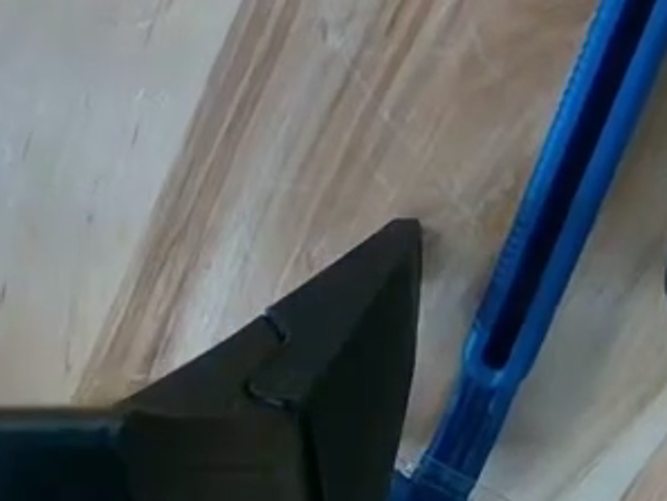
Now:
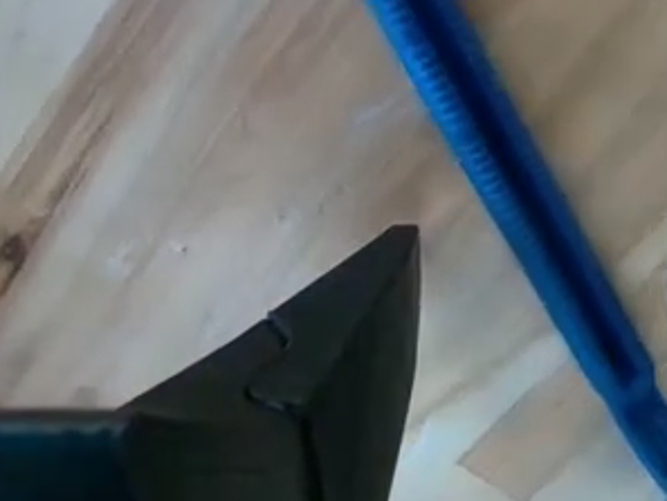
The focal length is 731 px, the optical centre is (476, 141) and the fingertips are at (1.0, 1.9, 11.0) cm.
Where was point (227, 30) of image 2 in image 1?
[277, 176]
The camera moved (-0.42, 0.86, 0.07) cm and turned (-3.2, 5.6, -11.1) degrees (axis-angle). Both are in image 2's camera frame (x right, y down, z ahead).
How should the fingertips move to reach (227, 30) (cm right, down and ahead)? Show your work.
Match in image 1: (277, 176)
Lens distortion: small
Corrected for the turn = (277, 176) rotated by (3.2, -5.6, 11.1) degrees = (199, 89)
Shift in y = 89 - 30 = 59 px
Pixels from centre = 89 - 141 = -52 px
Depth = (focal length * move down - pixels from centre * move ahead) / shift = (731 * 0.86 - (-52) * 0.07) / 59 = (628.66 - (-3.64)) / 59 = 632.3 / 59 = 10.7 cm
Right of the camera = (x - centre x) * depth / focal length = (227 - 476) * 10.7 / 731 = -3.6 cm
Down from the camera = (y - centre y) * depth / focal length = (30 - 141) * 10.7 / 731 = -1.6 cm
Offset = (right, down, depth) - fingertips = (-3.6, -1.6, 10.7) - (1.0, 1.9, 11.0) = (-4.6, -3.5, -0.3) cm
Would closing now pinch that exact spot? no
